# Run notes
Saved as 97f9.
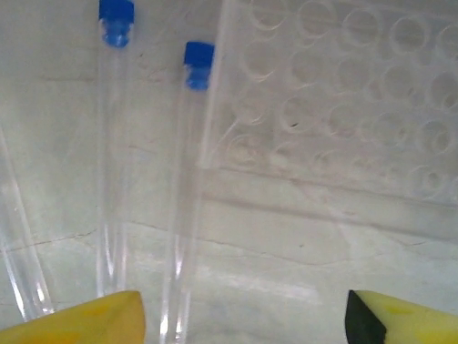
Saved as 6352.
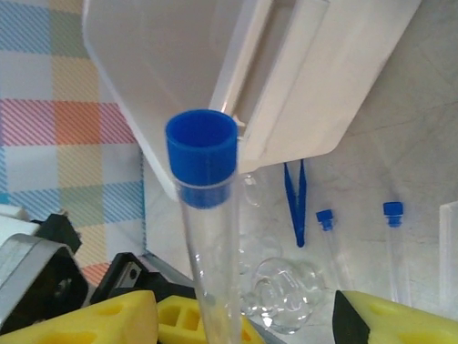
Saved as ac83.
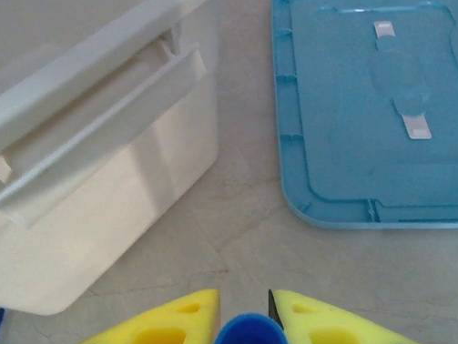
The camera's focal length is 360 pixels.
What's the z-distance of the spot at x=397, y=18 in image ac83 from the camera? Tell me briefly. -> 39.4 centimeters, roughly.
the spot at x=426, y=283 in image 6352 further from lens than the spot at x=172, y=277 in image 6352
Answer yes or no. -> no
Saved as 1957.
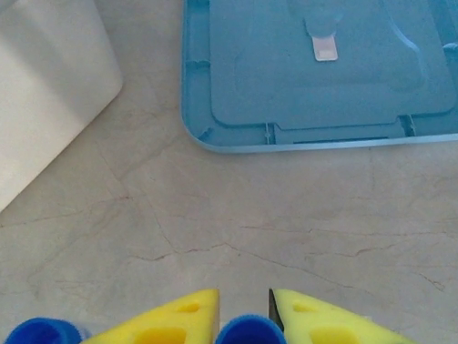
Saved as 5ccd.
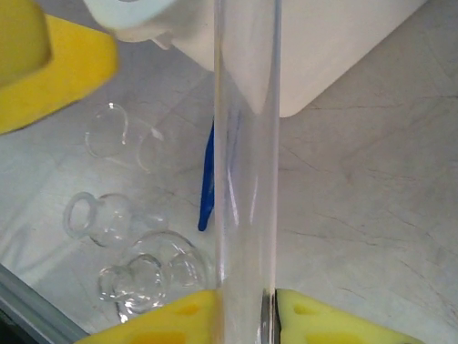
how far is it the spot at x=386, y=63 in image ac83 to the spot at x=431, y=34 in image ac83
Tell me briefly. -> My estimate is 7.0 centimeters.
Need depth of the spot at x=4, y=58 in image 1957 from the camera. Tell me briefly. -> 19.5 centimeters, roughly.
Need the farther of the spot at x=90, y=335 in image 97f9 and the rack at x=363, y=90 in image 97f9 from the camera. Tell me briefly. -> The more distant is the rack at x=363, y=90 in image 97f9.
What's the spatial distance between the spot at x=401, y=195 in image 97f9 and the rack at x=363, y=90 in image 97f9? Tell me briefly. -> My estimate is 5.6 centimeters.
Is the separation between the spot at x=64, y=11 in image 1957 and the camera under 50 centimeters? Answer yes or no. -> yes
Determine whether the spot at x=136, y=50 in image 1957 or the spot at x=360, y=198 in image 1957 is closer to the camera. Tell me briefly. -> The spot at x=360, y=198 in image 1957, by the look of it.
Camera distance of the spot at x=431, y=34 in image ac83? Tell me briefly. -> It's roughly 37.3 centimeters from the lens.
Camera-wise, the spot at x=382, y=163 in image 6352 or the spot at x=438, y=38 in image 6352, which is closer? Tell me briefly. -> That would be the spot at x=438, y=38 in image 6352.
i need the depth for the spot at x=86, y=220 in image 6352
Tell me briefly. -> It's about 76.6 centimeters away.
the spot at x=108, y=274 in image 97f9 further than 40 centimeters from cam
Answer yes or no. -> no
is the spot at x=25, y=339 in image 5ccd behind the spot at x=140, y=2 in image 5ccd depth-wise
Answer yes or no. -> yes
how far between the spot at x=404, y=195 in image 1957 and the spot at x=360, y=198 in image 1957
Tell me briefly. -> It's about 3.2 centimeters.
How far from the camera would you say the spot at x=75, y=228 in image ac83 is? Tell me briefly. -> It's about 19.9 centimeters away.
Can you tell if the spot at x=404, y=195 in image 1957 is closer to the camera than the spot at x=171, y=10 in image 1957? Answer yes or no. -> yes
